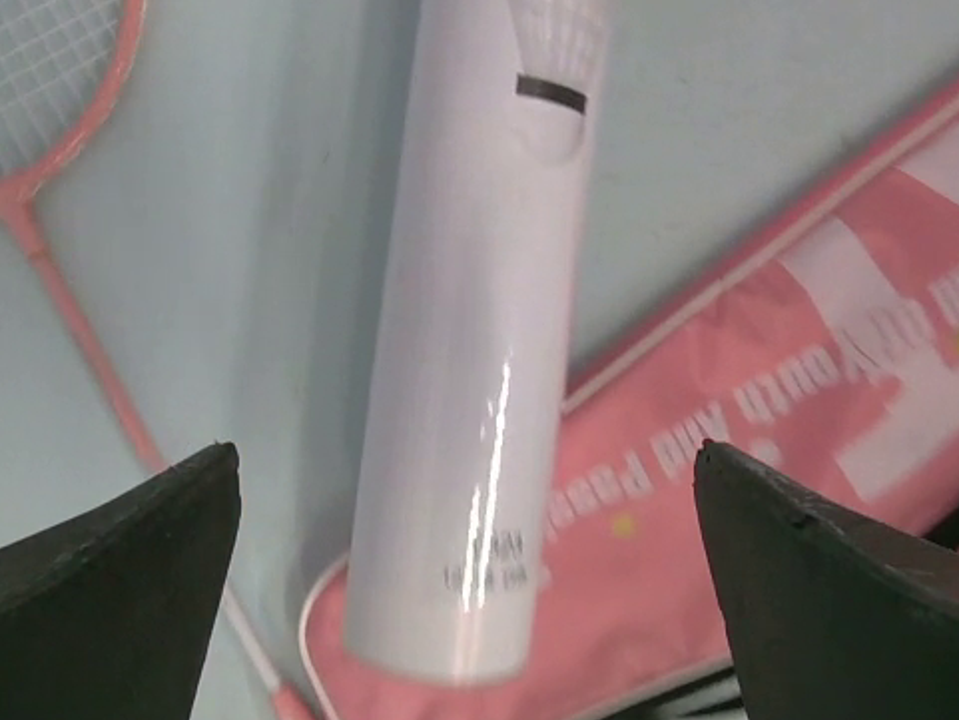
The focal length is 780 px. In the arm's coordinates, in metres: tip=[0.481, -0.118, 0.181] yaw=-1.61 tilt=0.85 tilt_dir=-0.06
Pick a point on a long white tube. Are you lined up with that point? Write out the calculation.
Long white tube: pixel (513, 32)
Going straight down, the gripper lands at: (465, 416)
Offset right in the image ≈ 0.015 m
Offset up in the image ≈ 0.117 m
Image right, in the arm's axes = (cos(yaw), sin(yaw)) = (cos(-1.61), sin(-1.61)) = (-0.039, -0.999)
Image up, in the arm's axes = (-sin(yaw), cos(yaw)) = (0.999, -0.039)
Move = offset right × image right + offset up × image up = 0.015 × (-0.039, -0.999) + 0.117 × (0.999, -0.039) = (0.116, -0.020) m
Goal = tip + move = (0.481, -0.118) + (0.116, -0.020) = (0.597, -0.138) m
Distance to move = √(0.116² + (-0.020)²) = 0.118 m
Lined up (within 0.02 m)? 0.118 ≥ 0.02, so no
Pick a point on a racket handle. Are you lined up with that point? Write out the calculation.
Racket handle: pixel (24, 232)
Going straight down, the gripper lands at: (465, 416)
Offset right in the image ≈ -0.171 m
Offset up in the image ≈ 0.067 m
Image right, in the arm's axes = (cos(yaw), sin(yaw)) = (cos(-1.61), sin(-1.61)) = (-0.039, -0.999)
Image up, in the arm's axes = (-sin(yaw), cos(yaw)) = (0.999, -0.039)
Move = offset right × image right + offset up × image up = -0.171 × (-0.039, -0.999) + 0.067 × (0.999, -0.039) = (0.074, 0.168) m
Goal = tip + move = (0.481, -0.118) + (0.074, 0.168) = (0.555, 0.050) m
Distance to move = √(0.074² + 0.168²) = 0.184 m
Lined up (within 0.02 m)? 0.184 ≥ 0.02, so no
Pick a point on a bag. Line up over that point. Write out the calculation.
Bag: pixel (902, 344)
Going straight down, the gripper lands at: (465, 416)
Offset right in the image ≈ 0.168 m
Offset up in the image ≈ 0.021 m
Image right, in the arm's axes = (cos(yaw), sin(yaw)) = (cos(-1.61), sin(-1.61)) = (-0.039, -0.999)
Image up, in the arm's axes = (-sin(yaw), cos(yaw)) = (0.999, -0.039)
Move = offset right × image right + offset up × image up = 0.168 × (-0.039, -0.999) + 0.021 × (0.999, -0.039) = (0.014, -0.169) m
Goal = tip + move = (0.481, -0.118) + (0.014, -0.169) = (0.495, -0.287) m
Distance to move = √(0.014² + (-0.169)²) = 0.170 m
Lined up before moving (within 0.02 m)? 0.170 ≥ 0.02, so no
